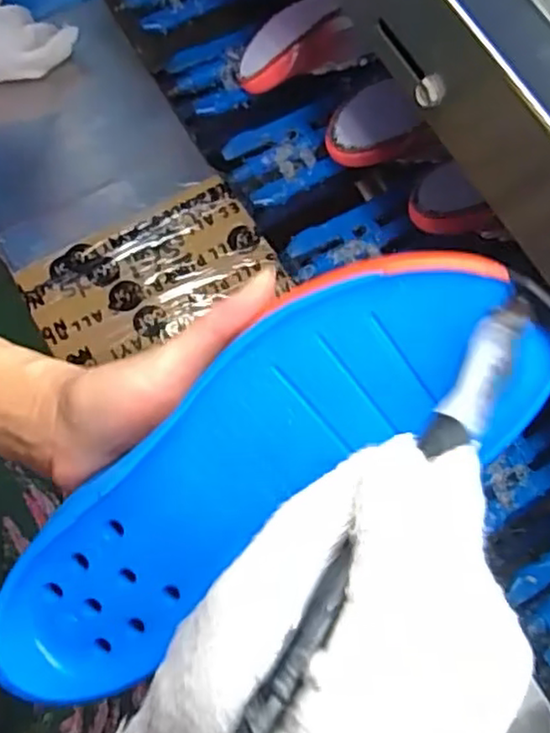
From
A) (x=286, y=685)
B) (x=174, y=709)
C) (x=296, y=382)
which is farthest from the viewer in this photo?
(x=296, y=382)

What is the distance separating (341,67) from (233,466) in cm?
64.5

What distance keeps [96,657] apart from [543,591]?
0.497 metres

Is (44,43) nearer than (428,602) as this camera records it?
No

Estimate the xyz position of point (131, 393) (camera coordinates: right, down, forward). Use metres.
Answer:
(-0.059, 0.011, 0.275)

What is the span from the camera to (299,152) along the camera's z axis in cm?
77.2

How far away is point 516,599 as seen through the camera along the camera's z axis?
0.636 metres

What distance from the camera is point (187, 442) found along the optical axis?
27.3cm

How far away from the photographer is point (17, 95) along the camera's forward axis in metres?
0.764

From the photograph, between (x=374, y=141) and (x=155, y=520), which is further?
(x=374, y=141)

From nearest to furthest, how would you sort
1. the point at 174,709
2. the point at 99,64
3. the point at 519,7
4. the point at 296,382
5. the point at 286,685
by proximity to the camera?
the point at 286,685 < the point at 174,709 < the point at 296,382 < the point at 519,7 < the point at 99,64

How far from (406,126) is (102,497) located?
53.0cm

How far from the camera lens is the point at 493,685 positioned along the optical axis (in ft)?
0.598

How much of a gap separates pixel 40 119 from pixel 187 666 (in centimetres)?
73.8

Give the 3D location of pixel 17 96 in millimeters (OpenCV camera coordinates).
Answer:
(-290, -303, 765)

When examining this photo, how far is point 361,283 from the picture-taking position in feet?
0.816

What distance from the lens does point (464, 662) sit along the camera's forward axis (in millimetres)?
182

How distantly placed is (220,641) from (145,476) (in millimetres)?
102

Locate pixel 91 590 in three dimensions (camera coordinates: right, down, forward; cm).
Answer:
(-7.8, 9.5, 28.5)

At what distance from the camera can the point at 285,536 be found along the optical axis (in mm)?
198

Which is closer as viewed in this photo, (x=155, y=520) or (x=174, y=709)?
(x=174, y=709)

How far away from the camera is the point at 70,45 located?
74.1cm

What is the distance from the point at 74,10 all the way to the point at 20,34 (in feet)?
0.342
